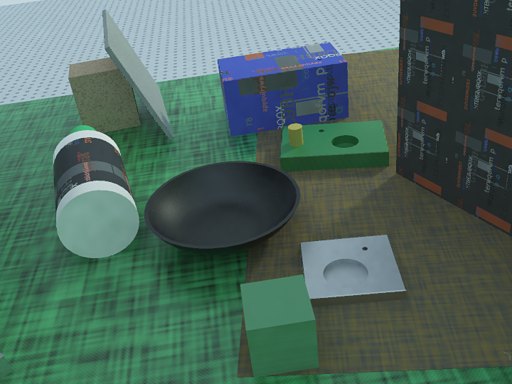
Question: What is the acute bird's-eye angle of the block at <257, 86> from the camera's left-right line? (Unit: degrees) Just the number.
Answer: 8

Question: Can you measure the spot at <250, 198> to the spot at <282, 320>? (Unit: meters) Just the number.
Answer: 0.18

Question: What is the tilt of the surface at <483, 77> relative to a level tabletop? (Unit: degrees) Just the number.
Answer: 90

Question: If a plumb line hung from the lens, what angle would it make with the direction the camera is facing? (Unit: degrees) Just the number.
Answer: 58

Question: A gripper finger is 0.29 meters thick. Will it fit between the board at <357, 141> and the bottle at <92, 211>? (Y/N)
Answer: N

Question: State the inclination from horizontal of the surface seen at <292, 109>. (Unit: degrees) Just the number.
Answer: 90

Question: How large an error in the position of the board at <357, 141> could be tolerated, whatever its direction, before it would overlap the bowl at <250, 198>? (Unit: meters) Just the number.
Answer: 0.04

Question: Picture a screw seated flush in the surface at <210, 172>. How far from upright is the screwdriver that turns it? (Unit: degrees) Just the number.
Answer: 57

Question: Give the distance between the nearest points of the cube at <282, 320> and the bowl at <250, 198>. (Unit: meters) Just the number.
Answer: 0.05

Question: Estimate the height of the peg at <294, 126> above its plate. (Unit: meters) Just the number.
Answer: 0.02

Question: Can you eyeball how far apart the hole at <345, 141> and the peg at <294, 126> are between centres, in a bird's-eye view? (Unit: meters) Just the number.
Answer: 0.05

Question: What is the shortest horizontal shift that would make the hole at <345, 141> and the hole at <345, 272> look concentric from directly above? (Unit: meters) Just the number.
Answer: 0.18

